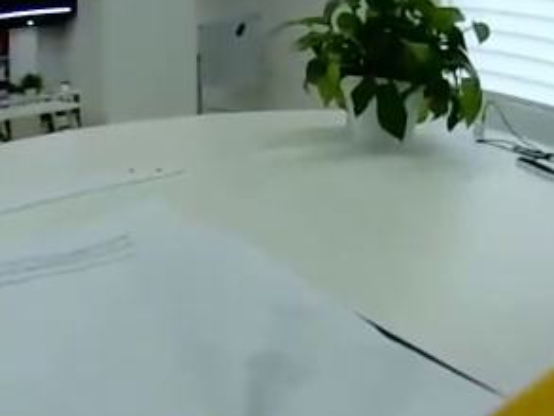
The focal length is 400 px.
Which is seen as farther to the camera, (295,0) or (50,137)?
(295,0)

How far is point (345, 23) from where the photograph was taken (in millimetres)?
732

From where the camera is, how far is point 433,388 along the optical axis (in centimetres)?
13.6

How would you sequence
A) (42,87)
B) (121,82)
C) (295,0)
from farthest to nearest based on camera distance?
1. (42,87)
2. (295,0)
3. (121,82)

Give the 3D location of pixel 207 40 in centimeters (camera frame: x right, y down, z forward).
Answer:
(-61.0, -158.3, 346.1)

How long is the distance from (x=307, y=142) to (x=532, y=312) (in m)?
0.536

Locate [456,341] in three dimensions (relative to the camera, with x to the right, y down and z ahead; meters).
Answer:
(0.095, 0.066, 0.184)

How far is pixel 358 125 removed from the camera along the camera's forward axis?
728mm

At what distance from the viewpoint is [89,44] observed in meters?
2.485

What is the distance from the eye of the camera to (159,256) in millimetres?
236

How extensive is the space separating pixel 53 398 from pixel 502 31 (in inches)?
97.74

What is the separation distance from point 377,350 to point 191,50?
9.854ft

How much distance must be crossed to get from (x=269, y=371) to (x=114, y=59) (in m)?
2.721

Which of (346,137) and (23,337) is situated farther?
(346,137)

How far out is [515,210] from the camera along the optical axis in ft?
1.369

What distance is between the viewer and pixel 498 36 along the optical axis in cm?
188.3

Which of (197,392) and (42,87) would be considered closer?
(197,392)

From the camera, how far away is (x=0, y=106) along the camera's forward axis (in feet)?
11.537

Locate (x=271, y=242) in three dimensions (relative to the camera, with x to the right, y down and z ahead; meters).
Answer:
(-0.004, 0.025, 0.286)

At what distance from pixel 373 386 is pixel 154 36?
2879 mm

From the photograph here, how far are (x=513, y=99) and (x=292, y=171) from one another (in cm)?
200.2

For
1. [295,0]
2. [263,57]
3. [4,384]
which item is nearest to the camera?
[4,384]

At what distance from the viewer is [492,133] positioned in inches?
53.66
